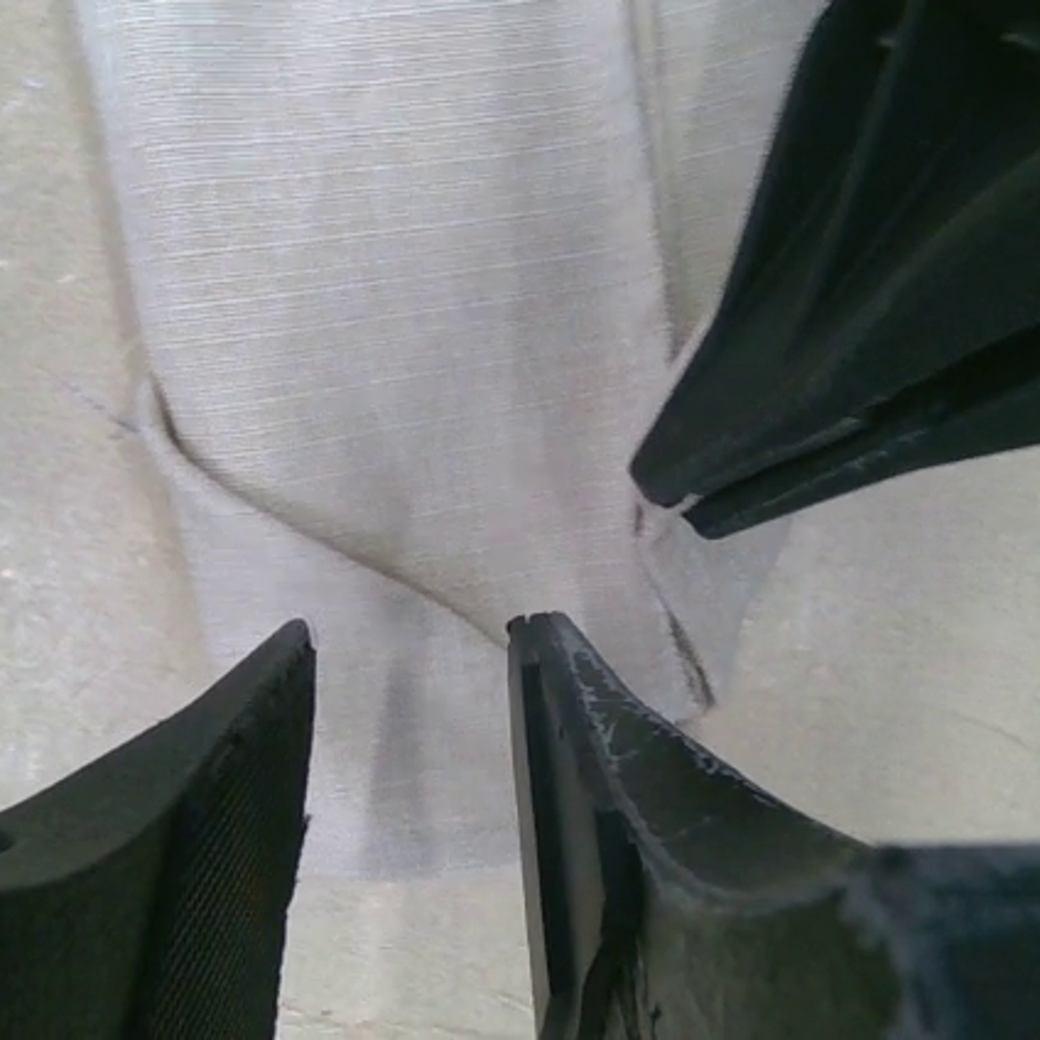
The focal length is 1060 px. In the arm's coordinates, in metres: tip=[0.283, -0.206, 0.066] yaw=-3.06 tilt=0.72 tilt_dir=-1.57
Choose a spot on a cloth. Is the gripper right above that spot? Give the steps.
Cloth: pixel (442, 60)
Going straight down, the gripper lands at: (421, 560)
Gap right in the picture ≈ 0.003 m
Gap up in the picture ≈ 0.091 m
Picture right, in the arm's axes = (cos(yaw), sin(yaw)) = (cos(-3.06), sin(-3.06)) = (-0.997, -0.082)
Picture up, in the arm's axes = (-sin(yaw), cos(yaw)) = (0.082, -0.997)
Move = gap right * picture right + gap up * picture up = 0.003 * (-0.997, -0.082) + 0.091 * (0.082, -0.997) = (0.004, -0.091) m
Goal = tip + move = (0.283, -0.206) + (0.004, -0.091) = (0.287, -0.297) m
Distance to move = sqrt(0.004^2 + (-0.091)^2) = 0.091 m
Lined up (within 0.02 m)? 0.091 >= 0.02, so no
